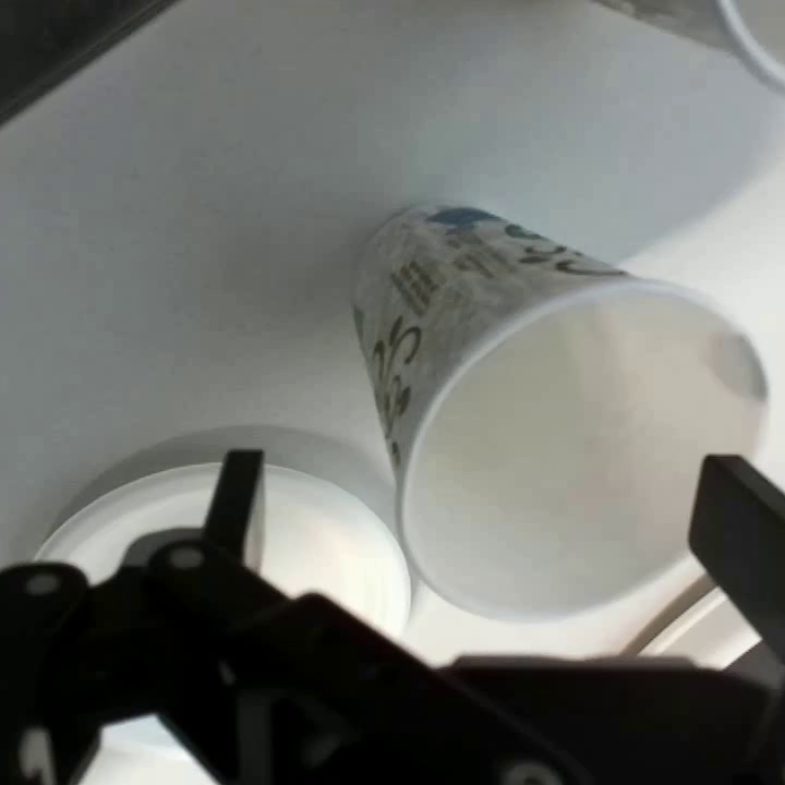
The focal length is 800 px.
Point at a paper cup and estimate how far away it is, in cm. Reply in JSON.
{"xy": [563, 492], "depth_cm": 21.3}
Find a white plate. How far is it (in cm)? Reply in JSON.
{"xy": [335, 557], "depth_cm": 32.1}
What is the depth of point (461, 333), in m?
0.164
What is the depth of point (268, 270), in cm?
26.3
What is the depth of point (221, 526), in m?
0.127
